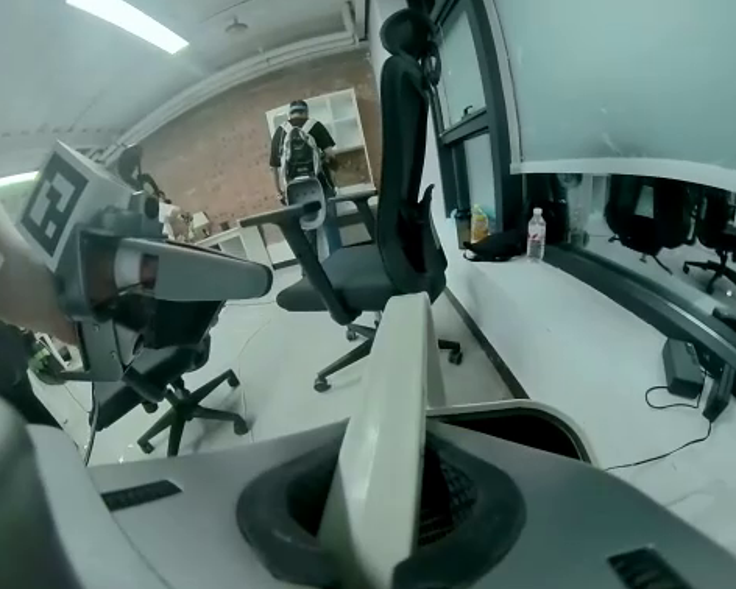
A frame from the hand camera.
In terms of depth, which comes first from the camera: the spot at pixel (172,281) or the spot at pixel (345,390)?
the spot at pixel (172,281)

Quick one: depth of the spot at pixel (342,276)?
815 mm

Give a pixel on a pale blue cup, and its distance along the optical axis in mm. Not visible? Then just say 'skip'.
skip

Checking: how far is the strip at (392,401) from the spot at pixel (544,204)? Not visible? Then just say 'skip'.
1212 mm

